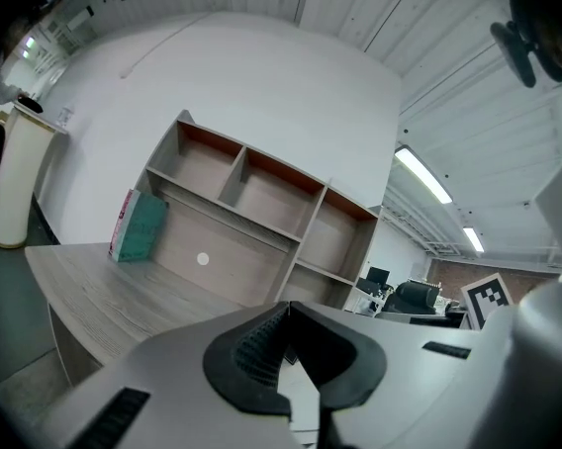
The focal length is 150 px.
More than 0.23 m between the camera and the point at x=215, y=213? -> yes
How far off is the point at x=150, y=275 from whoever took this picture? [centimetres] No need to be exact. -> 41
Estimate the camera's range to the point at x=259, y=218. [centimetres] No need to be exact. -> 59
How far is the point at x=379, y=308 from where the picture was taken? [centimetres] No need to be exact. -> 227
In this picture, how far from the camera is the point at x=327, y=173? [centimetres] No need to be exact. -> 64
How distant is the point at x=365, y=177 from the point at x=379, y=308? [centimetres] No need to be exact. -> 283
